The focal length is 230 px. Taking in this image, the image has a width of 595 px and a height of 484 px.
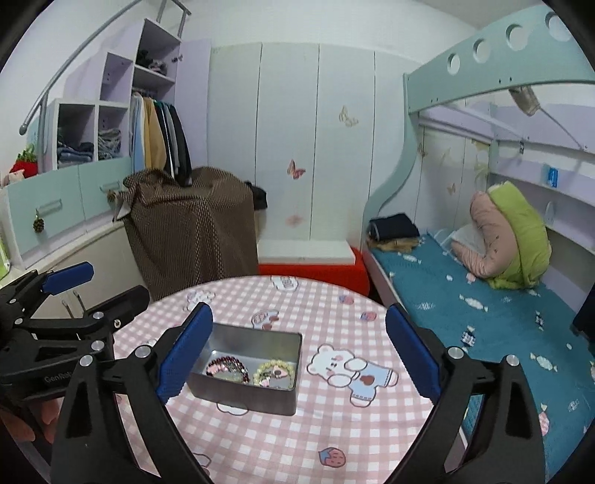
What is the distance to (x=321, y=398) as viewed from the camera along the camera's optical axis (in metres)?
0.251

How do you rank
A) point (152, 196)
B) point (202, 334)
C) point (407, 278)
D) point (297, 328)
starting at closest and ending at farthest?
point (202, 334)
point (297, 328)
point (152, 196)
point (407, 278)

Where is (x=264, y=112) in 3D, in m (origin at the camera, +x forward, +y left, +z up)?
(1.345, 0.216, 0.856)

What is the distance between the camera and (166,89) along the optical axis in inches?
45.66

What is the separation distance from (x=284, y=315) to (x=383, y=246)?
43.02 inches

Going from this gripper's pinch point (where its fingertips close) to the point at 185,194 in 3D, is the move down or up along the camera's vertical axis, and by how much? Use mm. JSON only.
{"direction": "up", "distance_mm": 226}

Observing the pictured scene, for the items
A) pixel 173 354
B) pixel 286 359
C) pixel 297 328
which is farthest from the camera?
pixel 297 328

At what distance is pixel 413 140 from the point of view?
1342 millimetres

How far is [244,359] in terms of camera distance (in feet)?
1.028

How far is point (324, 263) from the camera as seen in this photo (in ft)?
4.559

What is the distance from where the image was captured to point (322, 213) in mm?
1593

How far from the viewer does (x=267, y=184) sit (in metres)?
1.527

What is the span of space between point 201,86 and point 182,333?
5.505ft

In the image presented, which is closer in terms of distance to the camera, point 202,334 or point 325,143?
point 202,334

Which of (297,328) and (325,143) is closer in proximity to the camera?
(297,328)

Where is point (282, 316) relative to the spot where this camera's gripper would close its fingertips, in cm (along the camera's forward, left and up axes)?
(29.0, 2.9, -10.4)

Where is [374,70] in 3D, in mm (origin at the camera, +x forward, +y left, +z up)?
(1195, -533, 1189)

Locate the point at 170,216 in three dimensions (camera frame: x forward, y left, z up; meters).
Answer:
(0.829, 0.514, 0.103)

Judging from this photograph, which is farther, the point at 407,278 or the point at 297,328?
the point at 407,278

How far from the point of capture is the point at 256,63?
47.30 inches

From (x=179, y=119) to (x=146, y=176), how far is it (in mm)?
603

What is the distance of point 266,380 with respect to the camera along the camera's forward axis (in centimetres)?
27.4

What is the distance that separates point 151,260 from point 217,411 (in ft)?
3.078

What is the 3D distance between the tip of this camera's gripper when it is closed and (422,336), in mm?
71

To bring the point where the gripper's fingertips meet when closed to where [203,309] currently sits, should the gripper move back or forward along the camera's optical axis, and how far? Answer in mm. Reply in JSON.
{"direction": "back", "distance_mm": 26}

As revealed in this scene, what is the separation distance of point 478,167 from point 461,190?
0.279 metres

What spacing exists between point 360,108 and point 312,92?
34.2 centimetres
